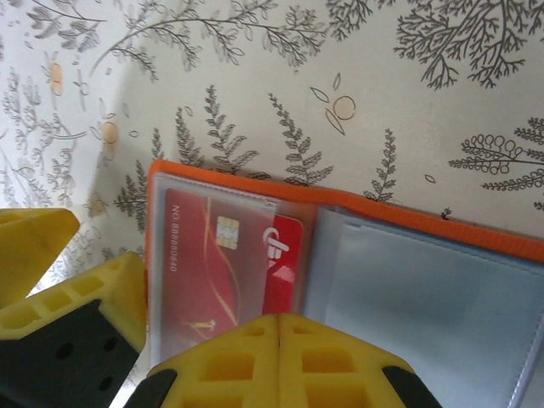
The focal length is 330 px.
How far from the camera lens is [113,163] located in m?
0.174

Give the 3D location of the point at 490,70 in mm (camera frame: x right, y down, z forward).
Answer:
(55, -34, 83)

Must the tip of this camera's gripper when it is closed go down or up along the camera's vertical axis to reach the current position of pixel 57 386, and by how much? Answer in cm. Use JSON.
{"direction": "down", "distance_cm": 2.7}

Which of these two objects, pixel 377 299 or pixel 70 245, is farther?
pixel 70 245

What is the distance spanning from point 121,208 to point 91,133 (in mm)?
45

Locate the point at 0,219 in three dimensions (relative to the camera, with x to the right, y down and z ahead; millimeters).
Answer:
(-145, 8, 174)

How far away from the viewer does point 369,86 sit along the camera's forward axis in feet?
0.326

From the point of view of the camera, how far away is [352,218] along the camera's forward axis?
0.103 metres

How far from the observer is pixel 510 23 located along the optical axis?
80 mm

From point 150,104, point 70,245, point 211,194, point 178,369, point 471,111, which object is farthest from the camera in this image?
point 70,245

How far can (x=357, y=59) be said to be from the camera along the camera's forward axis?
10.0cm

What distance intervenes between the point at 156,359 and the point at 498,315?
121 millimetres

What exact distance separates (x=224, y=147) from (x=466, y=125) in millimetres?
84

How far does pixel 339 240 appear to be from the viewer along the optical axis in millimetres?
101

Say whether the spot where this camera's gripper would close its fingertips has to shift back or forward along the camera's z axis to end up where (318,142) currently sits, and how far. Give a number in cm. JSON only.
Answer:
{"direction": "forward", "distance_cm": 1.8}

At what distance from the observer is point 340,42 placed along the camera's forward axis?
0.102 metres

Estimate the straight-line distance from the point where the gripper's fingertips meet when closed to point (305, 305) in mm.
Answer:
15

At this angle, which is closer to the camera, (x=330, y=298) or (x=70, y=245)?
(x=330, y=298)

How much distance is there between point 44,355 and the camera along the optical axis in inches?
4.17

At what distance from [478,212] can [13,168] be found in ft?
0.948

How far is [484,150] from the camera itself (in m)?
0.087

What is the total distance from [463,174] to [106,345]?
0.137m

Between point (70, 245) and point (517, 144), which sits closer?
point (517, 144)

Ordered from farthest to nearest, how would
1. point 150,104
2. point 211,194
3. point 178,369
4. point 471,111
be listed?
point 150,104 → point 211,194 → point 471,111 → point 178,369

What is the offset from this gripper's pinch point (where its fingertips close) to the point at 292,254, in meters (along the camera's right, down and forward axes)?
(0.004, -0.021, 0.004)

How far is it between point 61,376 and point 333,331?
0.321 feet

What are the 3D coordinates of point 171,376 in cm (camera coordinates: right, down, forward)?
(-1.9, 3.2, 6.1)
